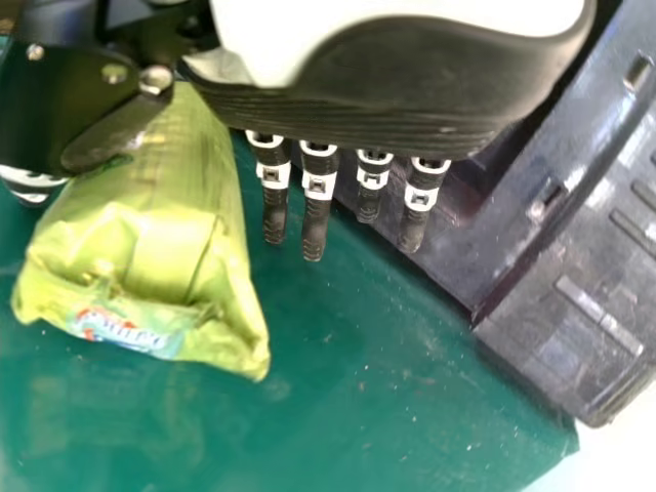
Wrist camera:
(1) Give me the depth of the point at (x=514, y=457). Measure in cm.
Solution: around 14.5 cm
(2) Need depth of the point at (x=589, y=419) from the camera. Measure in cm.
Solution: around 17.5 cm
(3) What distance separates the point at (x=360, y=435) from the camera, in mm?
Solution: around 116 mm
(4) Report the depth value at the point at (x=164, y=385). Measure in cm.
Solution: around 9.2 cm
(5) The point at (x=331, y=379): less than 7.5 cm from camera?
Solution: no
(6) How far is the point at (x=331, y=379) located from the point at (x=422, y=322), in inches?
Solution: around 3.3 in
